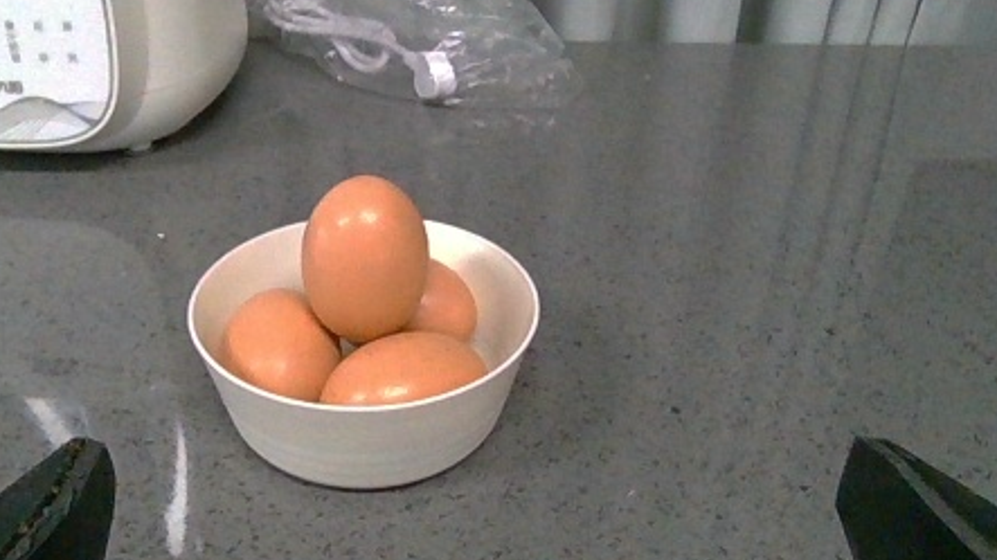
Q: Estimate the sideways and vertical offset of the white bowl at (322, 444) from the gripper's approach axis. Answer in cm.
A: Left 2.7 centimeters, down 11.2 centimeters.
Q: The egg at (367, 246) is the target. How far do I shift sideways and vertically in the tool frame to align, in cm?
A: Left 1.4 centimeters, down 6.7 centimeters.
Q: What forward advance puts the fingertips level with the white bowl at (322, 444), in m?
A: 0.129 meters.
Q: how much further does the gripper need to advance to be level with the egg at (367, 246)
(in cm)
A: 17.2 centimeters.
